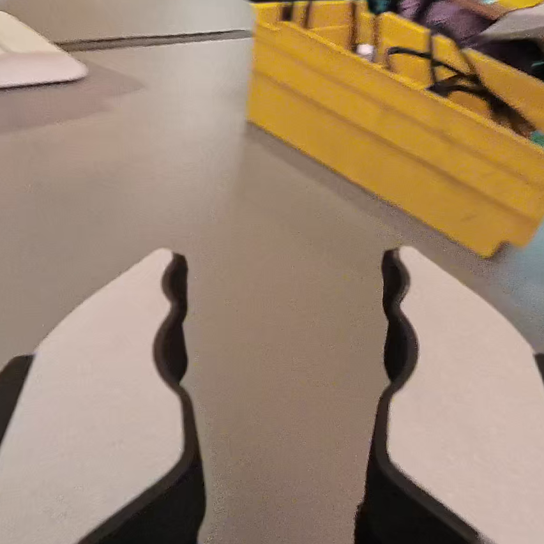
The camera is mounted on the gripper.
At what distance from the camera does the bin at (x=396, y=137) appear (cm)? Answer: I'd say 42.5 cm.
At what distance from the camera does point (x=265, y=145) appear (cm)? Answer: I'd say 48.1 cm.
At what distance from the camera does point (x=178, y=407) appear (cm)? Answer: I'd say 8.0 cm.
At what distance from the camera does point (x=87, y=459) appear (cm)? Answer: I'd say 7.2 cm.
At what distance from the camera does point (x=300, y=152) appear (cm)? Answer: I'd say 49.1 cm.
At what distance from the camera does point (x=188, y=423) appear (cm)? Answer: I'd say 7.7 cm.
